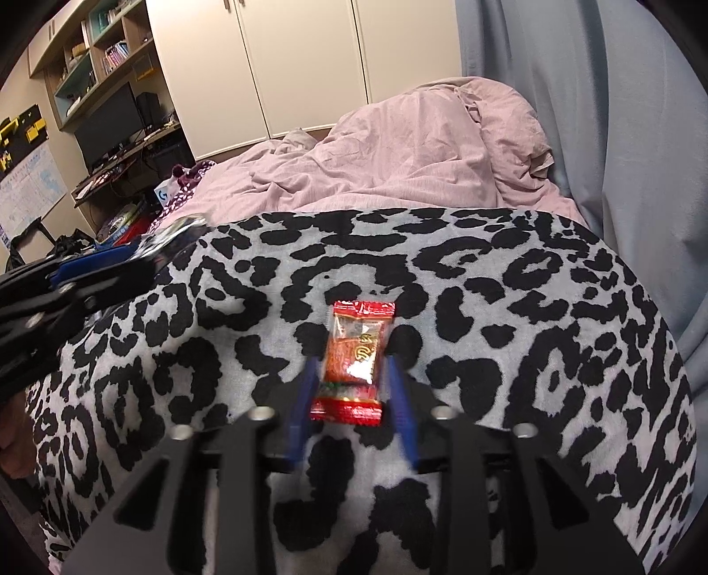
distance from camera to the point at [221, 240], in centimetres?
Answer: ~22.5 centimetres.
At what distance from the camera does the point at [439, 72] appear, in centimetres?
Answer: ~76.1 centimetres.
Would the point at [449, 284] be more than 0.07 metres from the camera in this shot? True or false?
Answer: True.
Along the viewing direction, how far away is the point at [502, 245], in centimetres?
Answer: ~17.5 centimetres.
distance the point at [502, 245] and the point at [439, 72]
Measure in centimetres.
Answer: ~103.5 centimetres.
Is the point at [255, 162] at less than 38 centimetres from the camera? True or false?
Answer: False.
